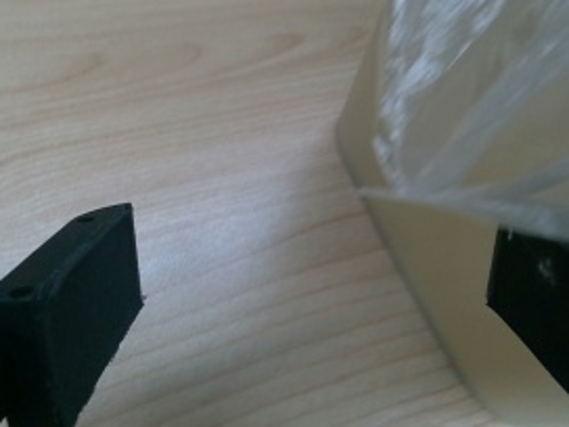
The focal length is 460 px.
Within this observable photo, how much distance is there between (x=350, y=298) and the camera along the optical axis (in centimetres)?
16.0

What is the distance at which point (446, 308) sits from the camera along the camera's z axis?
0.151m

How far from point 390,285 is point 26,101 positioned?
153 mm

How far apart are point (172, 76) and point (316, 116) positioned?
0.209 ft

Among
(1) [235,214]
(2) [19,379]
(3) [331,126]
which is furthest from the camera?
(3) [331,126]

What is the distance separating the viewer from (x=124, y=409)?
0.425 ft

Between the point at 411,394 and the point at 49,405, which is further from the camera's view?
the point at 411,394

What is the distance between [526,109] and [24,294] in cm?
11.1

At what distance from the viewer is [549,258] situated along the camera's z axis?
0.252 feet

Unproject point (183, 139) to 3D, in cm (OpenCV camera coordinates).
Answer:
(-4.0, -2.9, 17.6)

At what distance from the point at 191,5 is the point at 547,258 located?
19.2cm

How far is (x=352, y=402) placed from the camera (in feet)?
0.473

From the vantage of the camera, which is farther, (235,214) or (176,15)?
(176,15)

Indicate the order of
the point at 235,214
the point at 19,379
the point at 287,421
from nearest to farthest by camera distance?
the point at 19,379 < the point at 287,421 < the point at 235,214

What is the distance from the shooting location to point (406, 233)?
0.529ft

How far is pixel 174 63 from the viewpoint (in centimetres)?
19.2

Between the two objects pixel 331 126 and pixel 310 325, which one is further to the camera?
pixel 331 126

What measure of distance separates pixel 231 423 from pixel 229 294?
0.039 meters

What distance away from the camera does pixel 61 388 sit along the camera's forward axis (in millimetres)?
65

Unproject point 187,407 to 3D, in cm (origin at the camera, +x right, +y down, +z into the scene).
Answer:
(-2.9, 5.7, 13.3)

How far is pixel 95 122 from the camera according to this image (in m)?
0.171

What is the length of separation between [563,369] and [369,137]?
0.357 feet

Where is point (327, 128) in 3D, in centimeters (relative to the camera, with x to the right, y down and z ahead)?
(1.8, -3.6, 19.4)
